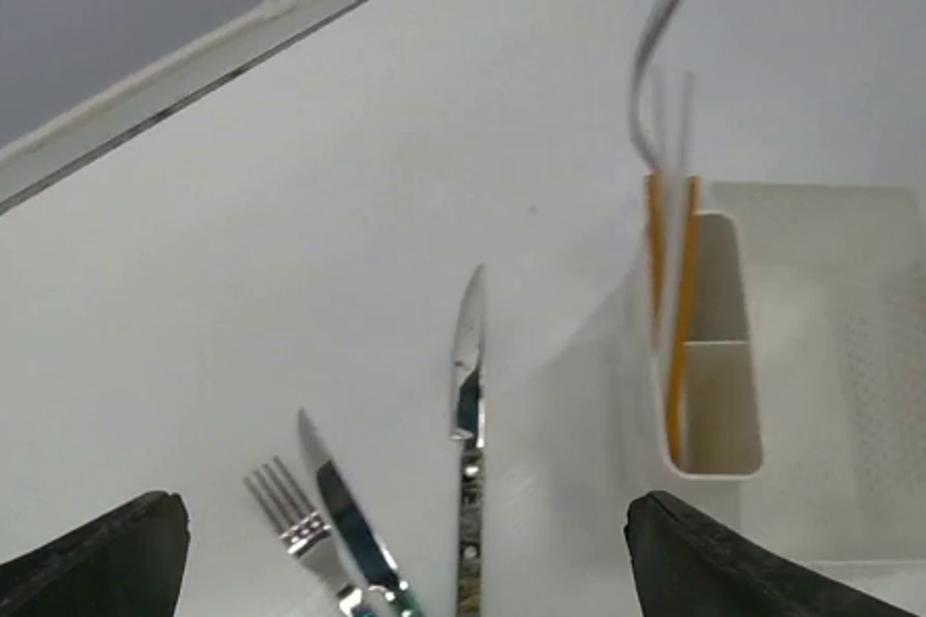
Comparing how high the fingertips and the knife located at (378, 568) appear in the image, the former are higher.
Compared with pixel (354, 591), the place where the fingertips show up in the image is higher.
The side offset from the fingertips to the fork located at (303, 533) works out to 68 millimetres to the left.
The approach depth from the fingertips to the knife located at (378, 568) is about 134 millimetres.
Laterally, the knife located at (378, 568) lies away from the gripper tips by 26 millimetres to the left.
